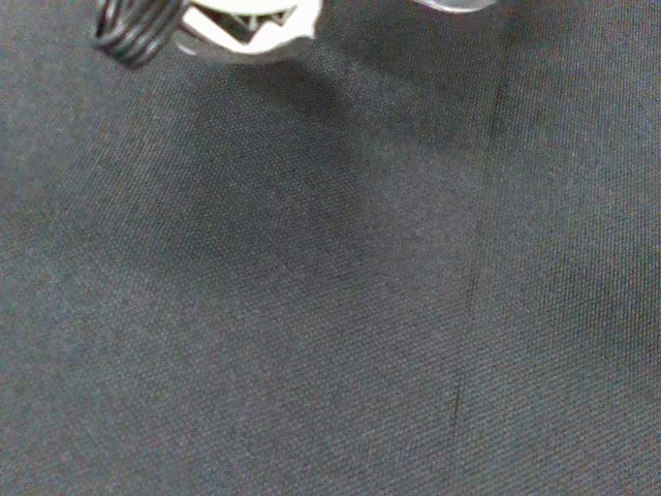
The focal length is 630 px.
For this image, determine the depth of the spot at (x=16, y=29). Close to 12.8 cm.
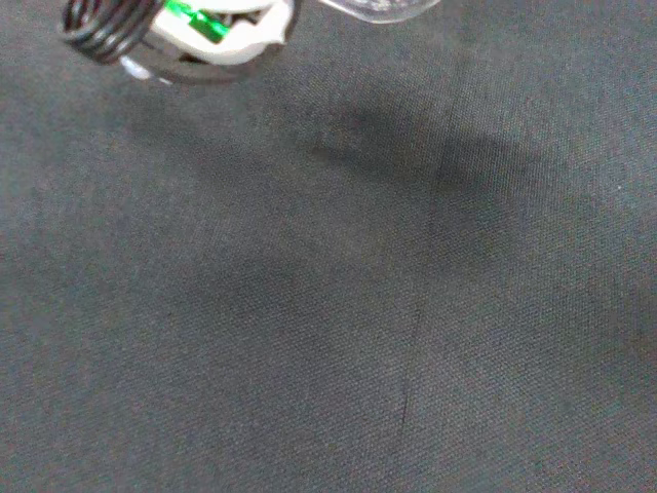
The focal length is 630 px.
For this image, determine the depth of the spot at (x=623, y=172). Close to 16.7 cm.
